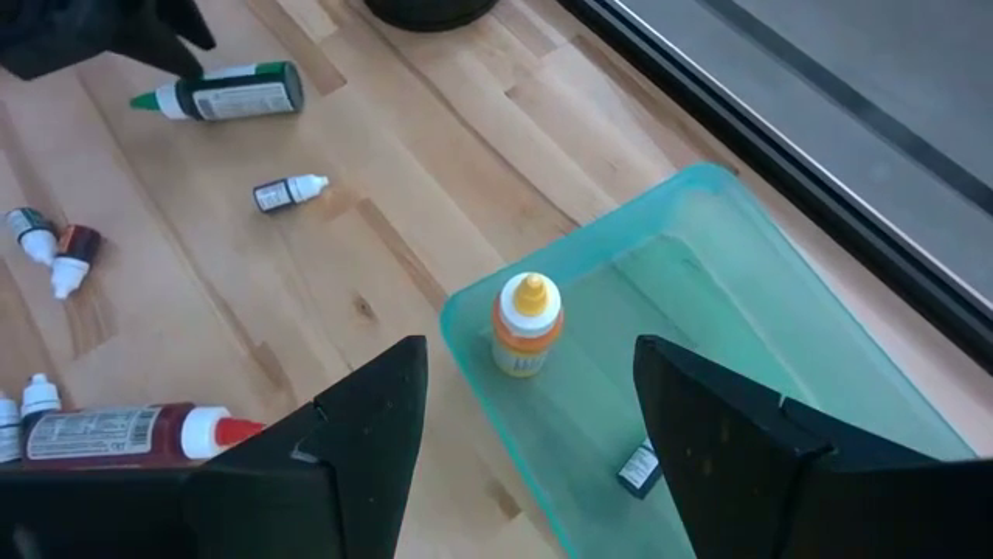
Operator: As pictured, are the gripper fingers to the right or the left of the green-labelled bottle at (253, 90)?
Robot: right
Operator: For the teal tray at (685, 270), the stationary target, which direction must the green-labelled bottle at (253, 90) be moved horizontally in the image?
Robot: right
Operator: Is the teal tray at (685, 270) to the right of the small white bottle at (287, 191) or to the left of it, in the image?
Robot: right
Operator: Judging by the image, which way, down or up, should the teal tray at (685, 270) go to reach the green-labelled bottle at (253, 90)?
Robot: up
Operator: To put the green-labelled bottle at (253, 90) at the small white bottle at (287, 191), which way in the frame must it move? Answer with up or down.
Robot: down
